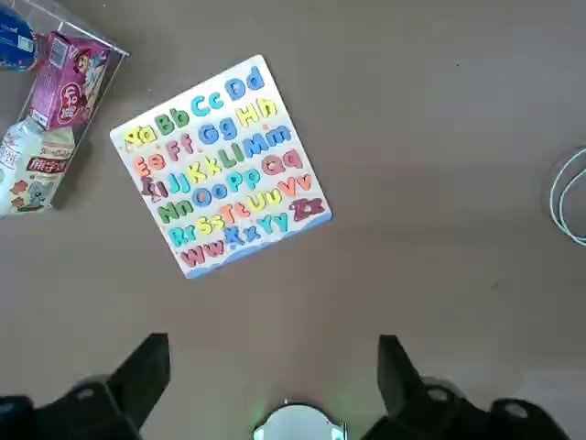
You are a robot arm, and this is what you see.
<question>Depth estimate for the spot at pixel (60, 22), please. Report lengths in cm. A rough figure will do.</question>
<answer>48 cm</answer>
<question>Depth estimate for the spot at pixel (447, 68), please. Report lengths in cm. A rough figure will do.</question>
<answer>57 cm</answer>
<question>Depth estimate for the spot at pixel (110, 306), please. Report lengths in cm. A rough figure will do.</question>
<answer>70 cm</answer>
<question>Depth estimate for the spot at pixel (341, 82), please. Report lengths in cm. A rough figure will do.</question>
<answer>58 cm</answer>
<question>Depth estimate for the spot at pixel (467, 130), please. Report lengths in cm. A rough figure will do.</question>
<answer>60 cm</answer>
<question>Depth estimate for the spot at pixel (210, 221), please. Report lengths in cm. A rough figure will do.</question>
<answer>64 cm</answer>
